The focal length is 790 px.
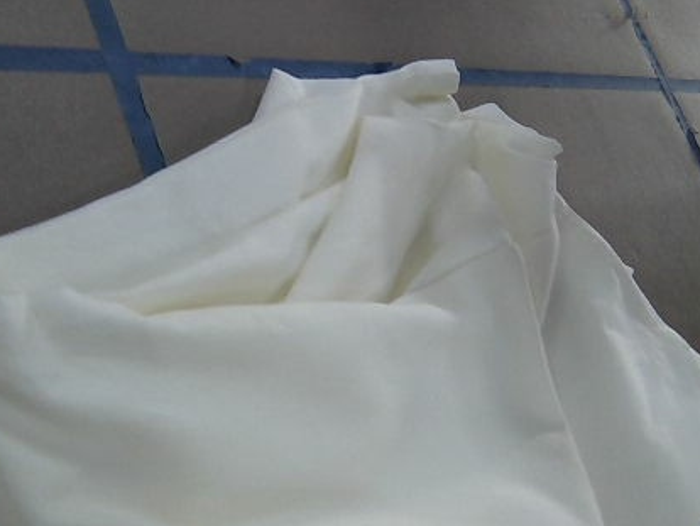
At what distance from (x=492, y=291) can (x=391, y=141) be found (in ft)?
0.245

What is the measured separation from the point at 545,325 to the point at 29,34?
23.3cm

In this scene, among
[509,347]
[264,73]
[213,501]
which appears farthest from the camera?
[264,73]

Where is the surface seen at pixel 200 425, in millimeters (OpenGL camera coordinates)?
(-41, -45, -215)

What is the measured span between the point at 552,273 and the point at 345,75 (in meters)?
0.126

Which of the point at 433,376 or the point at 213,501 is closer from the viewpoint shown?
the point at 213,501

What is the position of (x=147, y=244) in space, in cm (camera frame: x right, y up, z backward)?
(-6.3, 0.6, -24.6)

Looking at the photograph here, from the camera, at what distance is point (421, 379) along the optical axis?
270mm

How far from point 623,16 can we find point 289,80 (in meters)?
0.329

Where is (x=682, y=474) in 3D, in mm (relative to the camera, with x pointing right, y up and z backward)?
(143, -91, -332)

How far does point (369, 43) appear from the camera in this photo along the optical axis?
1.225 feet

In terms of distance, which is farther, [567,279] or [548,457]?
[567,279]

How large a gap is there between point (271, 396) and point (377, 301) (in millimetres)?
73

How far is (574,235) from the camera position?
38.1 centimetres

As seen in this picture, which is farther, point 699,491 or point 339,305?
point 699,491

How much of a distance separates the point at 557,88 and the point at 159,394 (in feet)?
1.084

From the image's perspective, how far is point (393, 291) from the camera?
0.997 feet

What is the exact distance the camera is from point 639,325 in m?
0.373

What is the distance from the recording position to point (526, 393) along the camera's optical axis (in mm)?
296

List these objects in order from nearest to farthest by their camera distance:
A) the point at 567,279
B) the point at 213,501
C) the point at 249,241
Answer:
the point at 213,501 → the point at 249,241 → the point at 567,279

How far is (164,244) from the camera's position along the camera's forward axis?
0.249 meters

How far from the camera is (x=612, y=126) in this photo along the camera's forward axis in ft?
1.567

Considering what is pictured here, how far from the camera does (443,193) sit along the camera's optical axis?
335mm
